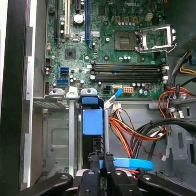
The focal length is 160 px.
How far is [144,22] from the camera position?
0.350 metres

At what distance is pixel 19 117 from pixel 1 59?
0.238 m

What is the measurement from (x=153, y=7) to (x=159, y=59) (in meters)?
0.118

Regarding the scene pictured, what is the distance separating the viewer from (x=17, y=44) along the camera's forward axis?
6.09 inches

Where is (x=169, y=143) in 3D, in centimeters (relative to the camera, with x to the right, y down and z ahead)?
(12.1, 7.8, 27.7)

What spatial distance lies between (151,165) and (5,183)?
143mm

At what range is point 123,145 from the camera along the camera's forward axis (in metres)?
0.250

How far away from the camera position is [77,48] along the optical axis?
1.078ft

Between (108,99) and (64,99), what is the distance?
153 millimetres

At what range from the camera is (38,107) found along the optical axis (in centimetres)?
27.1

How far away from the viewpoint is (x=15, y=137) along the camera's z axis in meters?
0.144

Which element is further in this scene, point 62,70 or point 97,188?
point 62,70

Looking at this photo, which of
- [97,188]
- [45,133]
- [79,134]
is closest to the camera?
[97,188]

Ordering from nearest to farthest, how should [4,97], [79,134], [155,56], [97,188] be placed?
[97,188], [4,97], [79,134], [155,56]

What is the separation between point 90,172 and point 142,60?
278mm

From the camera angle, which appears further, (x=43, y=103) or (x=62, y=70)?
(x=62, y=70)

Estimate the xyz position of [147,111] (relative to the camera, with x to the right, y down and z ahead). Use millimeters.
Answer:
(101, 27, 335)

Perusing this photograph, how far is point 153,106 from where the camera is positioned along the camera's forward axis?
33.2 centimetres

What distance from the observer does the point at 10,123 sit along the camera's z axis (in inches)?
5.70

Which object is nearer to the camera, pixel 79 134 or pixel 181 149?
pixel 79 134

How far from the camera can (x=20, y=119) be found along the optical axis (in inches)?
5.77

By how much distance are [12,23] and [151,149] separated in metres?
0.307

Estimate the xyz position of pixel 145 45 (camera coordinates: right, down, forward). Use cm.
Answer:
(9.6, -10.7, 33.5)
